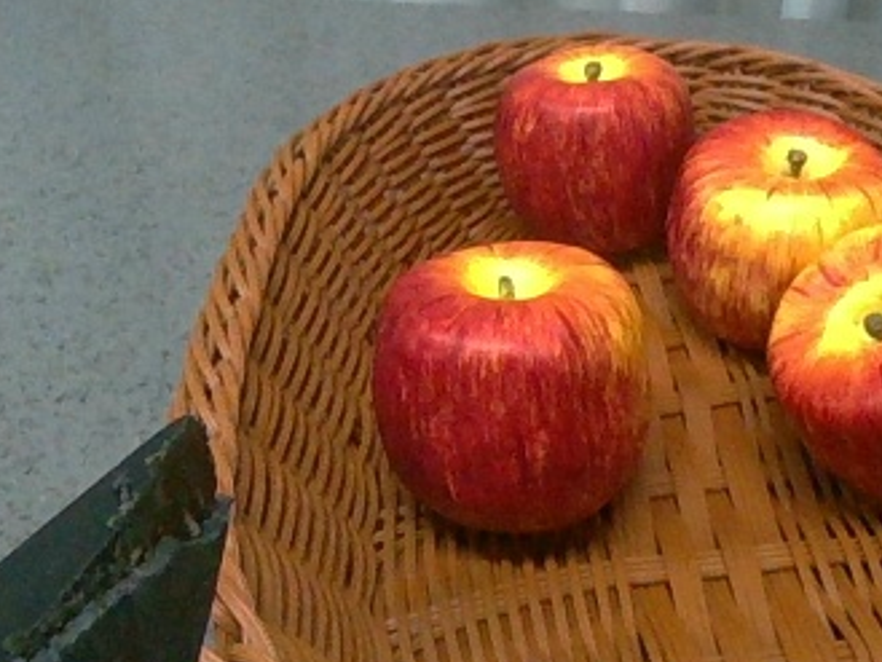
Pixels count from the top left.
Align with the woven wicker basket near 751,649: left or right?
right
Whether the red-yellow apple near 781,180 is to the gripper's right.
yes
